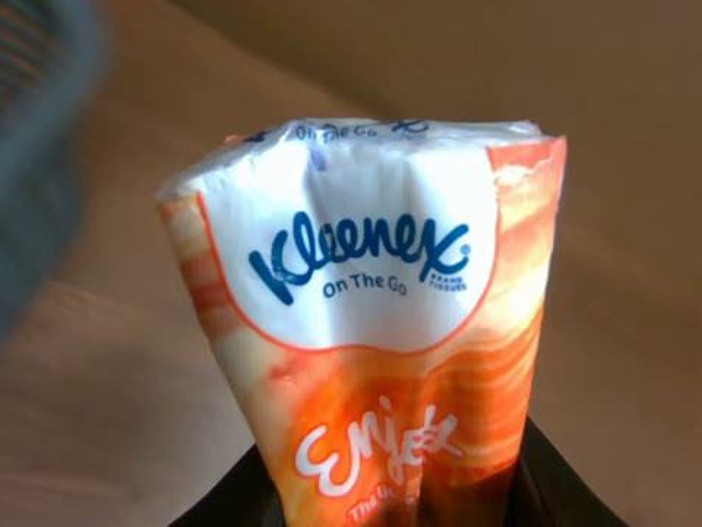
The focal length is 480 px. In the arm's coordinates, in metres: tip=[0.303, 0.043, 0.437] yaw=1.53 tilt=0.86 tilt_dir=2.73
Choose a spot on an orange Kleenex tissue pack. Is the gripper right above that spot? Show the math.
Orange Kleenex tissue pack: pixel (359, 227)
Going straight down, the gripper lands at: (374, 433)
Offset right in the picture ≈ -0.020 m
Offset up in the picture ≈ 0.025 m
Picture right, in the arm's axes = (cos(yaw), sin(yaw)) = (cos(1.53), sin(1.53)) = (0.041, 0.999)
Picture up, in the arm's axes = (-sin(yaw), cos(yaw)) = (-0.999, 0.041)
Move = offset right × picture right + offset up × picture up = -0.020 × (0.041, 0.999) + 0.025 × (-0.999, 0.041) = (-0.026, -0.019) m
Target = tip + move = (0.303, 0.043) + (-0.026, -0.019) = (0.277, 0.024) m
Length of the move = √((-0.026)² + (-0.019)²) = 0.032 m
Lined up (within 0.02 m)? 0.032 ≥ 0.02, so no
